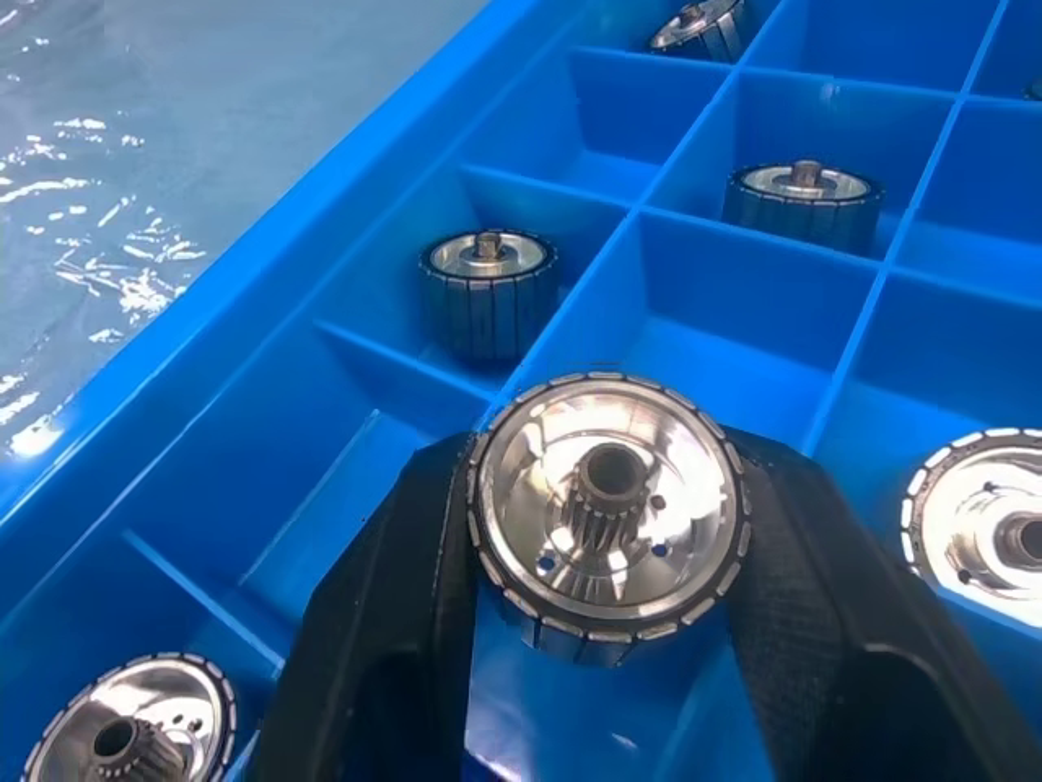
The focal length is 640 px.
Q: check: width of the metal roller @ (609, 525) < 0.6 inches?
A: No.
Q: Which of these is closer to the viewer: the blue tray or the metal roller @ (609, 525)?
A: metal roller
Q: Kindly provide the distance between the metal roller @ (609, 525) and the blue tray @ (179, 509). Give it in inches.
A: 3.2
